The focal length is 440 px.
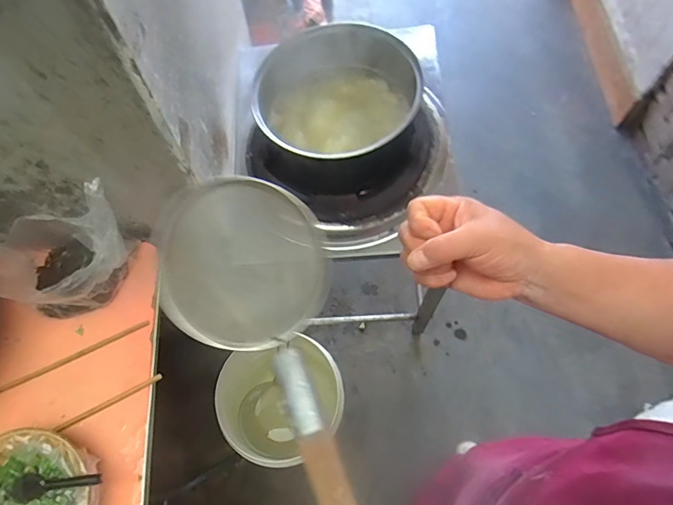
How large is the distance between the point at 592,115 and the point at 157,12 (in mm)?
1594

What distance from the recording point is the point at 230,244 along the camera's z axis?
530mm

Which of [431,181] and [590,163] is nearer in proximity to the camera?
[431,181]

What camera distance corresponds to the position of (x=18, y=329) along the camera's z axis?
0.68 m

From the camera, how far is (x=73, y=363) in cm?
66.7

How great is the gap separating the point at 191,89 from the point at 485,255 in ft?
1.70

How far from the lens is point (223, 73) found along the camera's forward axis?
87.0 centimetres

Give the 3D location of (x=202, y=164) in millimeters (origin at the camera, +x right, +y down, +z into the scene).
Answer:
(-211, -134, 684)

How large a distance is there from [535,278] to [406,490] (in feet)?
3.62

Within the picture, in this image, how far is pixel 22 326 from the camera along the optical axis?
0.68 meters

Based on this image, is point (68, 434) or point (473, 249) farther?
point (68, 434)

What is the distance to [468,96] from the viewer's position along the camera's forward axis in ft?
5.89

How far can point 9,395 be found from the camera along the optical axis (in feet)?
2.11

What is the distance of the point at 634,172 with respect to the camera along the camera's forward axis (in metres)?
1.58

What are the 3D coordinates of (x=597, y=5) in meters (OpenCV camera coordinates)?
(0.961, -0.908, 1.788)

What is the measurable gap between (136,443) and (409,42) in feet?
3.12

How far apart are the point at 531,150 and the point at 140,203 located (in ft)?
4.79

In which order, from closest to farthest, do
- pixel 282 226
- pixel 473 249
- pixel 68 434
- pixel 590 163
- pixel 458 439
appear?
pixel 473 249, pixel 282 226, pixel 68 434, pixel 458 439, pixel 590 163

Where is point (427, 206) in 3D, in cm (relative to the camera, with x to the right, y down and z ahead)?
(7.4, -3.7, 37.6)

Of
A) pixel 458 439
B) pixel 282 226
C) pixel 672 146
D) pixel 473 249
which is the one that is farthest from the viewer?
pixel 672 146

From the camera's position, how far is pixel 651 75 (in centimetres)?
152.7

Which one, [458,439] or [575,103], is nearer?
[458,439]

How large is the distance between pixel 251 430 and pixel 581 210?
1326 mm
